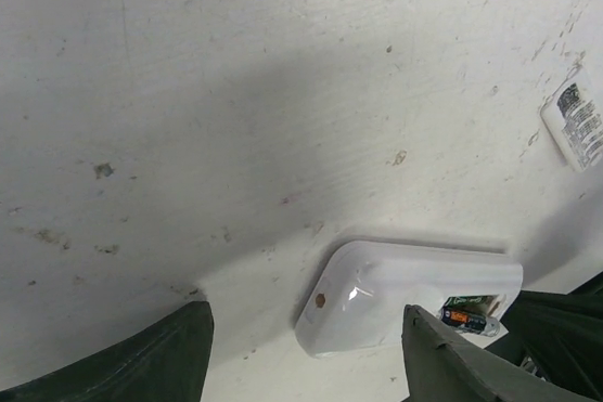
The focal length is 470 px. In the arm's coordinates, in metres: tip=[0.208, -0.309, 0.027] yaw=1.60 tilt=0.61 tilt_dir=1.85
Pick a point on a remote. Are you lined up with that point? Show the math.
Remote: at (386, 290)
Spot straight below the gripper: (275, 276)
Error right in the picture ≈ 0.037 m
Error up in the picture ≈ -0.014 m
Picture right, in the arm's axes = (cos(yaw), sin(yaw)) = (cos(1.60), sin(1.60)) = (-0.029, 1.000)
Picture up, in the arm's axes = (-sin(yaw), cos(yaw)) = (-1.000, -0.029)
Move = error right × picture right + error up × picture up = 0.037 × (-0.029, 1.000) + (-0.014) × (-1.000, -0.029) = (0.013, 0.037) m
New position = tip + move = (0.208, -0.309) + (0.013, 0.037) = (0.221, -0.272) m
Length of the move = √(0.013² + 0.037²) = 0.039 m
Lined up (within 0.02 m)? 0.039 ≥ 0.02, so no
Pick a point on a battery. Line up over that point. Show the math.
Battery: at (467, 316)
Spot straight below the gripper: (275, 276)
Error right in the picture ≈ 0.085 m
Error up in the picture ≈ -0.056 m
Picture right, in the arm's axes = (cos(yaw), sin(yaw)) = (cos(1.60), sin(1.60)) = (-0.029, 1.000)
Picture up, in the arm's axes = (-sin(yaw), cos(yaw)) = (-1.000, -0.029)
Move = error right × picture right + error up × picture up = 0.085 × (-0.029, 1.000) + (-0.056) × (-1.000, -0.029) = (0.054, 0.087) m
New position = tip + move = (0.208, -0.309) + (0.054, 0.087) = (0.262, -0.222) m
Length of the move = √(0.054² + 0.087²) = 0.102 m
Lined up to begin with (within 0.02 m)? 0.102 ≥ 0.02, so no
